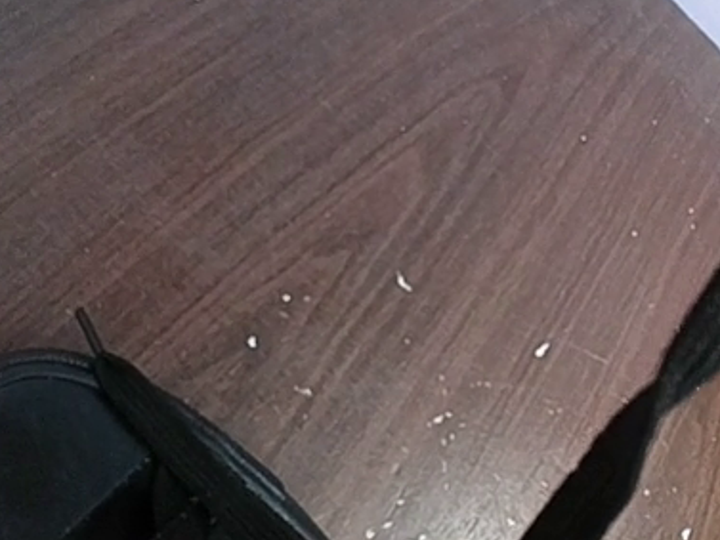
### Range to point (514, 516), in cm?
Approximately 23.3 cm.

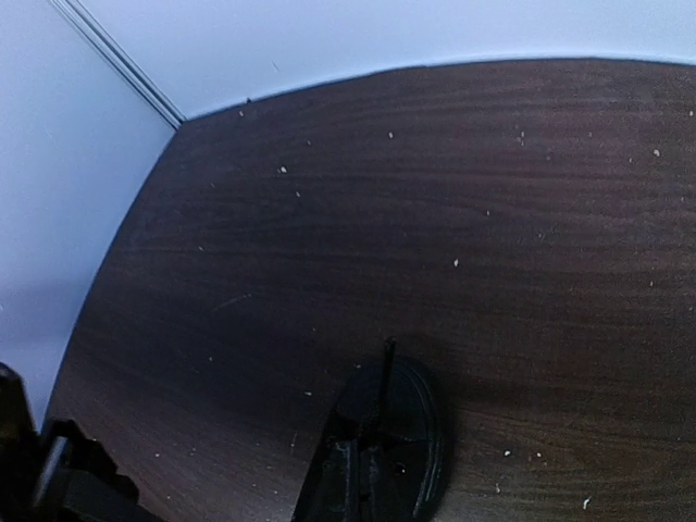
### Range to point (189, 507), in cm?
Approximately 26.9 cm.

